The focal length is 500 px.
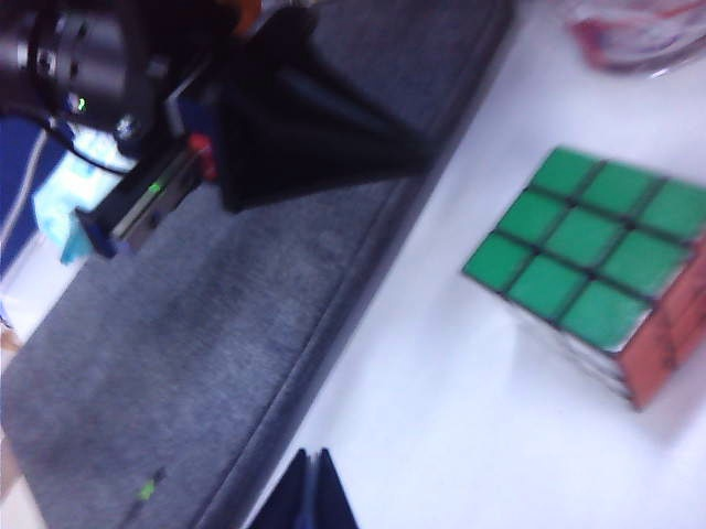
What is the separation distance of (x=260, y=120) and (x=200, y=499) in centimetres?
17.4

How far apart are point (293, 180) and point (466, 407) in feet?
0.38

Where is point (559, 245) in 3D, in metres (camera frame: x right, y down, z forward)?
(0.062, -0.005, 0.155)

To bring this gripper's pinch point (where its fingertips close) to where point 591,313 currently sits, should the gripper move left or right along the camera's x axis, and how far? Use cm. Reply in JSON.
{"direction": "right", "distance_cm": 7.3}

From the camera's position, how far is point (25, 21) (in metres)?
0.19

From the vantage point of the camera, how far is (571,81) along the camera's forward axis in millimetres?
257

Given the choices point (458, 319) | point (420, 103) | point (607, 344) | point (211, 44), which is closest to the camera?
point (607, 344)

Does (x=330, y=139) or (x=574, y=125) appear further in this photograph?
(x=574, y=125)

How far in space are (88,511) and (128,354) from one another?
95mm

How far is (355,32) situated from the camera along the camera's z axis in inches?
14.16

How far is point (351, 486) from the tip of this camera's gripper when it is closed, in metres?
0.14

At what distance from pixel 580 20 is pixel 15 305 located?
2.000 ft

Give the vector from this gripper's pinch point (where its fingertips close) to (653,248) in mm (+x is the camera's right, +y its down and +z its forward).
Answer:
(90, -41, 44)

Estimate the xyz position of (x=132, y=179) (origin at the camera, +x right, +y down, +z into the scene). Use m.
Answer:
(-0.079, -0.029, 0.175)

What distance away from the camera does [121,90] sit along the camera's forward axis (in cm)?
18.8

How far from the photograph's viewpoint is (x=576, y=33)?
9.21 inches

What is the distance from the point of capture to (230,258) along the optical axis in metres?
0.32

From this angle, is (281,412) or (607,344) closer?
(607,344)

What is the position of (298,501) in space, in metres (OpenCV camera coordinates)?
(-0.010, 0.038, 0.079)

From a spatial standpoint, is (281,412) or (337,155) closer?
(337,155)

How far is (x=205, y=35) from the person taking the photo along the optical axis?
19.5 centimetres

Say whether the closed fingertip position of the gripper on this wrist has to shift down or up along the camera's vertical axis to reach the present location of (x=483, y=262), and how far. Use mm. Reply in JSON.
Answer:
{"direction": "up", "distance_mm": 37}

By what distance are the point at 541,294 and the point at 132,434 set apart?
241 millimetres

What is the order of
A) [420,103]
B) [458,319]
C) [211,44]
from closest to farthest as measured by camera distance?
[211,44] < [458,319] < [420,103]

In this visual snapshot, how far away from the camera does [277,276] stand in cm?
28.3

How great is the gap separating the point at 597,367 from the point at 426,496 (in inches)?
3.35

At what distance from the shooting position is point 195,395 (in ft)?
0.89
